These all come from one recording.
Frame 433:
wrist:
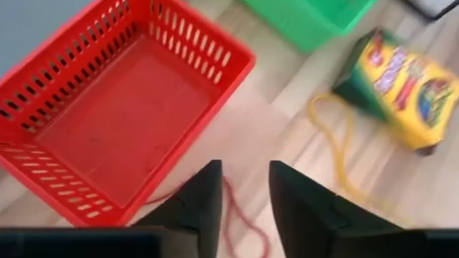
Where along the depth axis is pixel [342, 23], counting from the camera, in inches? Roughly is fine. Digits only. 10
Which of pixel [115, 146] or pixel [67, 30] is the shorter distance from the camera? pixel [67, 30]
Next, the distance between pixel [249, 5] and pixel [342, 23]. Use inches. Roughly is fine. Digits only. 3
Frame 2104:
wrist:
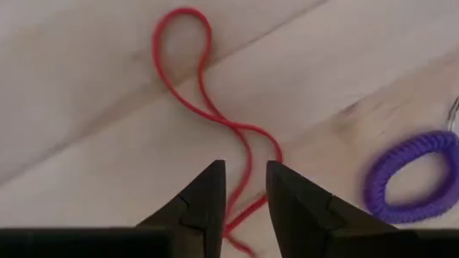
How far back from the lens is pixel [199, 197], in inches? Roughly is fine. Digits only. 3
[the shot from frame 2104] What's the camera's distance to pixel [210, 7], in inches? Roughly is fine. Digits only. 4
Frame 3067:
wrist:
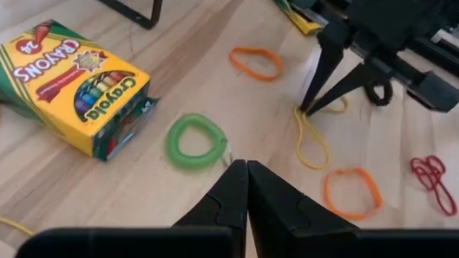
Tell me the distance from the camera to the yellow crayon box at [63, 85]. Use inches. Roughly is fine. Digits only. 8
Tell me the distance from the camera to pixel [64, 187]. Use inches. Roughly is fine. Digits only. 7
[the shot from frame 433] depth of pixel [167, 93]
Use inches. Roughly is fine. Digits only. 9
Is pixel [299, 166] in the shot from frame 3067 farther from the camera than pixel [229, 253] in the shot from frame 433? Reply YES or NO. YES.
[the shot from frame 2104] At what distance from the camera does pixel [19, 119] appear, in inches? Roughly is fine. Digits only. 4
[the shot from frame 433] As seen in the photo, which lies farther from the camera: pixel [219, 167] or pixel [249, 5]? pixel [249, 5]
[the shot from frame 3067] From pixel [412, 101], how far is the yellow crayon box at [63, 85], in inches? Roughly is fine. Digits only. 17
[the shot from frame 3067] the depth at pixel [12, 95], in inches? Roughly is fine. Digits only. 7
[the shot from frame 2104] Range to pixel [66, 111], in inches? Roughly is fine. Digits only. 4
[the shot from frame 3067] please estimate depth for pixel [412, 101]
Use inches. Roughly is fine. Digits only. 16
